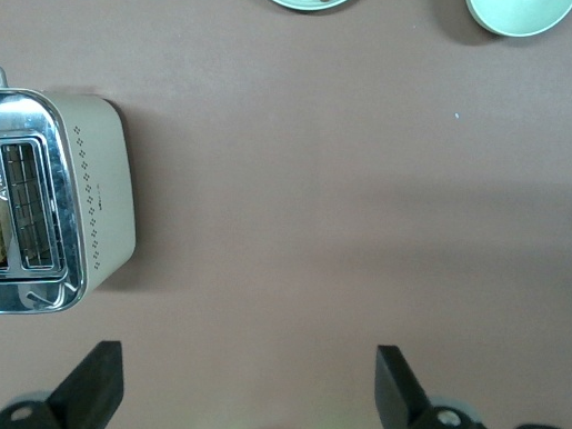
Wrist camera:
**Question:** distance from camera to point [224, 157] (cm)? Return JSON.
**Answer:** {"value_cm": 61.6}

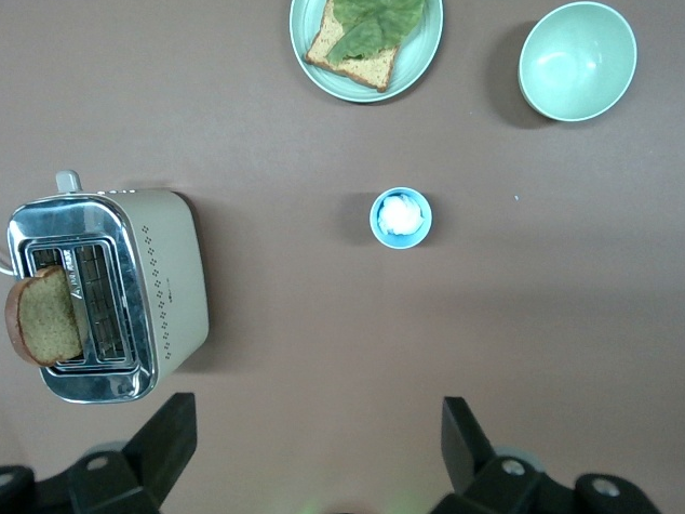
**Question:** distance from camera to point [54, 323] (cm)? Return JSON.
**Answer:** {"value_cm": 47.0}

